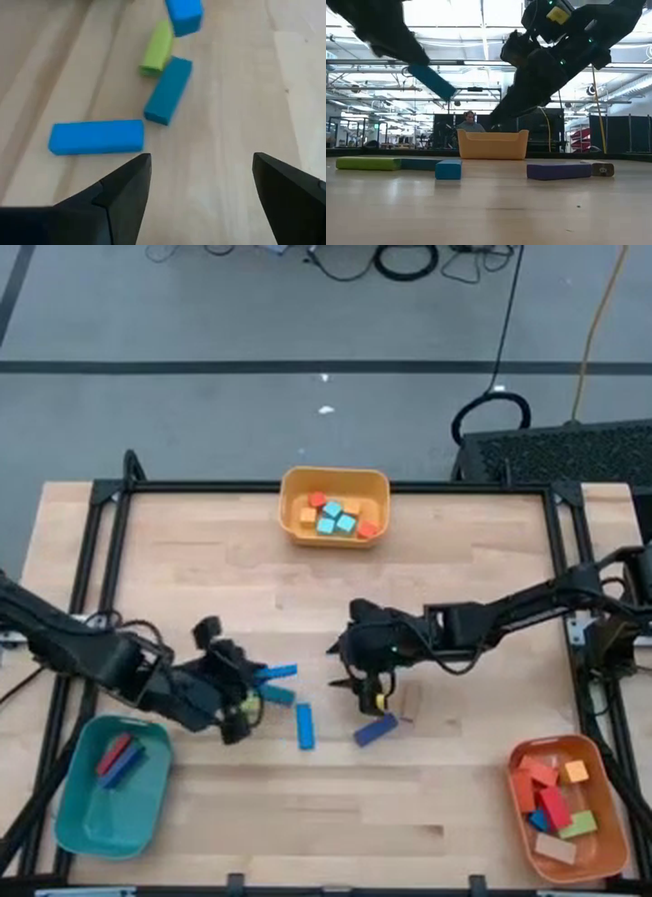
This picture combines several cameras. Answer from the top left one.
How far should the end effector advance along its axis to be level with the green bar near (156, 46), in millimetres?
155 mm

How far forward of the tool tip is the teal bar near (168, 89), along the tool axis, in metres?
0.110 m

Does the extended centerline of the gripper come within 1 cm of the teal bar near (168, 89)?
No

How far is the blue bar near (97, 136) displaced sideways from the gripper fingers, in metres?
0.078 m left

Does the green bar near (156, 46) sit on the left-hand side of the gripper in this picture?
Yes

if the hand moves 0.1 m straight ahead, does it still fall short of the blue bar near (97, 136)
No

